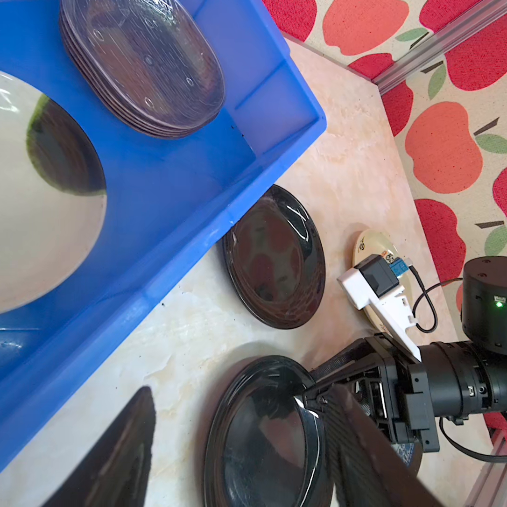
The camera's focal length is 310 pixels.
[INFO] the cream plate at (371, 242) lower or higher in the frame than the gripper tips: higher
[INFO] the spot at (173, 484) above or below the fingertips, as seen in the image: below
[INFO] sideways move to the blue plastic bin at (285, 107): 49 mm right
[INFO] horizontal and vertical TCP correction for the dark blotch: 124 mm left / 28 mm up
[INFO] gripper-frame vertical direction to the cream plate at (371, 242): down
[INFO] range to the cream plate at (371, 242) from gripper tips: 441 mm
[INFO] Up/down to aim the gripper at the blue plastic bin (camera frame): up
